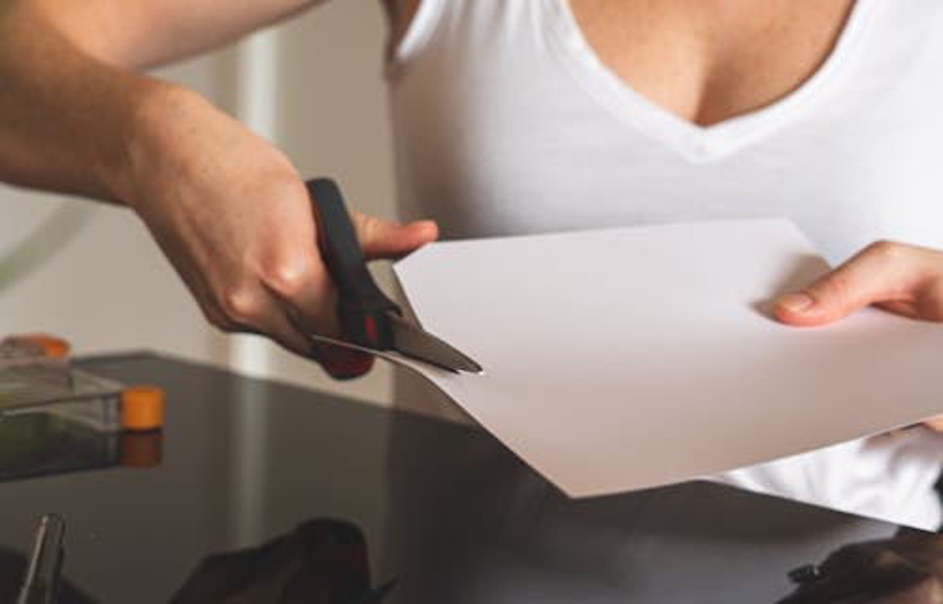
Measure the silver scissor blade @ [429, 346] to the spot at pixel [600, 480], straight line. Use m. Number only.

0.18

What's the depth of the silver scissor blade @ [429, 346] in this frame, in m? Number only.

1.05

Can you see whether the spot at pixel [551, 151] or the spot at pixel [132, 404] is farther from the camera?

spot at pixel [551, 151]

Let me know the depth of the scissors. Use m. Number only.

1.13

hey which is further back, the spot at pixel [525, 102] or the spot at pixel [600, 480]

spot at pixel [525, 102]

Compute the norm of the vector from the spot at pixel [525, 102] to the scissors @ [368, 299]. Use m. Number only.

0.49

